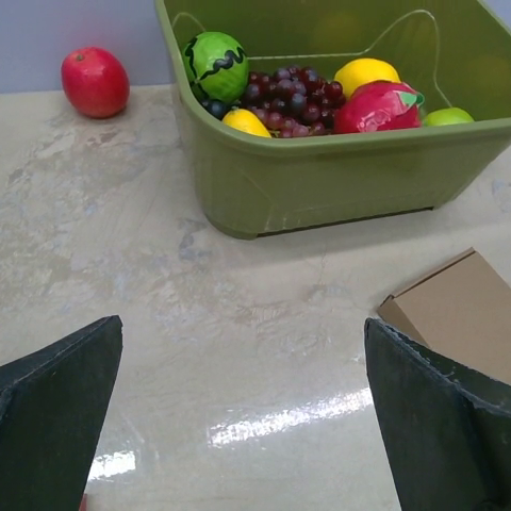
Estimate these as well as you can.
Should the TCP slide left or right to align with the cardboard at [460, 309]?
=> right
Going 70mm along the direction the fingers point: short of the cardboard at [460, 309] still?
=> yes
